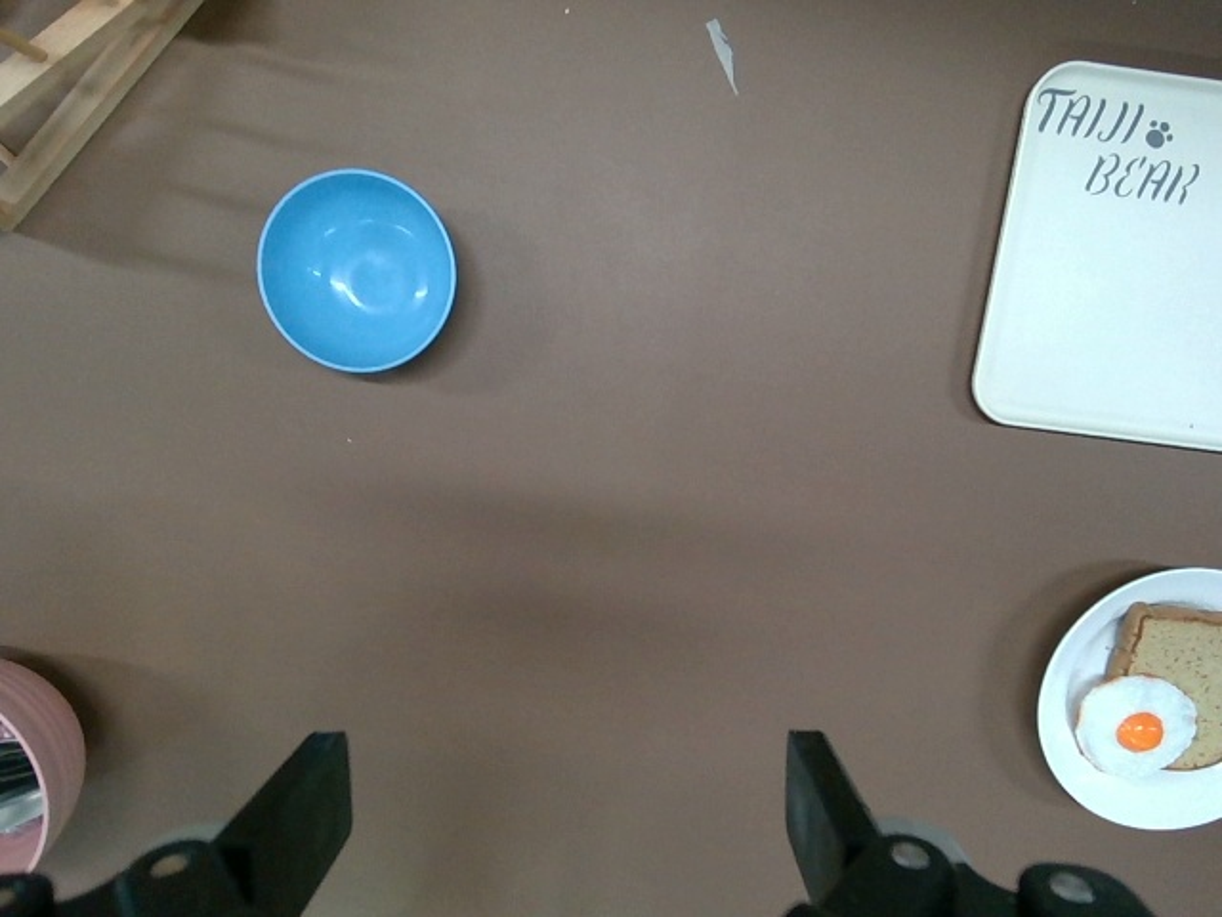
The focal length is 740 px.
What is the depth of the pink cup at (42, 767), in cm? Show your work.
Actual size ≈ 12.5 cm
Edge pixels: (42, 679), (42, 854)
Size in pixels = 854 − 679 = 175 px
Distance = focal length × actual size / size in pixels = 740 × 12.5 / 175 = 52.9 cm
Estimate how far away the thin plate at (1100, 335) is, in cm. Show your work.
Actual size ≈ 26.5 cm
Edge pixels: (1094, 433), (1139, 71)
Size in pixels = √((1139 − 1094)² + (433 − 71)²) = 365 px
Distance = focal length × actual size / size in pixels = 740 × 26.5 / 365 = 53.7 cm
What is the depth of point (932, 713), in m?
0.617
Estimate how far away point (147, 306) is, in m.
0.551
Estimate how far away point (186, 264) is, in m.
0.547
